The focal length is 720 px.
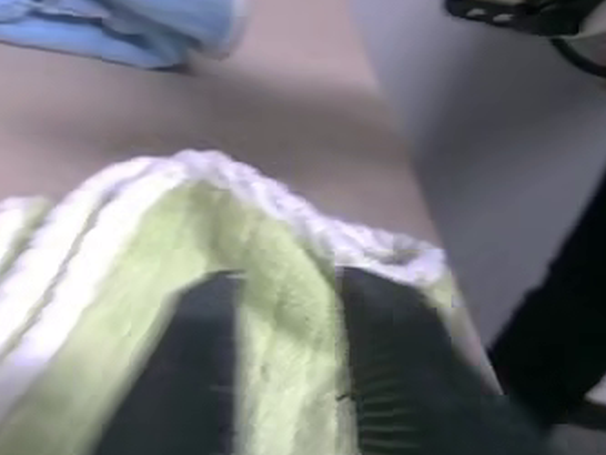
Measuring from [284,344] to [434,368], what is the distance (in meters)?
0.126

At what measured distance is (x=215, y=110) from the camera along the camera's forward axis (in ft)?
1.180

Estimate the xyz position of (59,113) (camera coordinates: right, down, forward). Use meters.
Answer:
(-0.109, -0.051, 0.310)

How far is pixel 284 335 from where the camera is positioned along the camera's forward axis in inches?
8.00

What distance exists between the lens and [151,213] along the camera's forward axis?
0.217 meters

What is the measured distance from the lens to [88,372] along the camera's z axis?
17.0 centimetres

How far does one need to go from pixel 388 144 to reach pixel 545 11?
177mm

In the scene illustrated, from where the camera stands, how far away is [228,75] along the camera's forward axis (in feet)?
1.292

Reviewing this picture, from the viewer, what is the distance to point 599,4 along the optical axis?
8.83 inches

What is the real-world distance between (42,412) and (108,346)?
0.026 meters

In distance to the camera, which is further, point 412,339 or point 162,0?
point 162,0

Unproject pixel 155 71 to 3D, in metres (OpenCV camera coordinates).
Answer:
(-0.077, -0.082, 0.371)

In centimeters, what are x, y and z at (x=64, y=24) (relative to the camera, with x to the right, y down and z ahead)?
(-12.3, -10.5, 35.8)

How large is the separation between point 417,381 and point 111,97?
291 millimetres

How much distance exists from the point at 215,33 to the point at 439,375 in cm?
32.2

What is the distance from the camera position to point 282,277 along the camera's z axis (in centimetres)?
21.9

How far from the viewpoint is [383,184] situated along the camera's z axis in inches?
14.31

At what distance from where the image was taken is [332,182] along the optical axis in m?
0.346

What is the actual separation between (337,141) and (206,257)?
178mm

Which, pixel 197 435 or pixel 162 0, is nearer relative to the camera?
pixel 197 435
